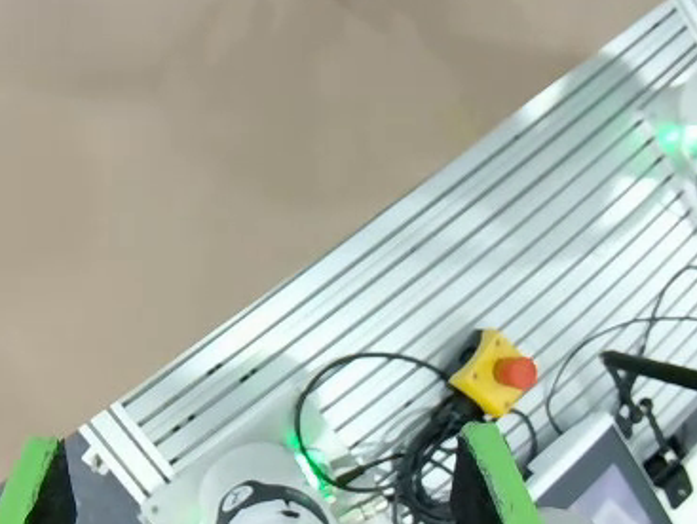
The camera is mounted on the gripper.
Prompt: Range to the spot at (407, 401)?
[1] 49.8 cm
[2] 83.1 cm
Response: 2

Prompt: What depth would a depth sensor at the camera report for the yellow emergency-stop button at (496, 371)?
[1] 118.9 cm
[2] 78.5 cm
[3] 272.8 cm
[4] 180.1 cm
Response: 2

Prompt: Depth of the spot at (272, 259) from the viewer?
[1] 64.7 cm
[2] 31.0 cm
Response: 1

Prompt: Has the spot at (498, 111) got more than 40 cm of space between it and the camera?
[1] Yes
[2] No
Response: 1

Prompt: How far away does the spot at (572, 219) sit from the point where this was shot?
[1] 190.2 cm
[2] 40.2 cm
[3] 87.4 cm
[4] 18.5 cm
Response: 3

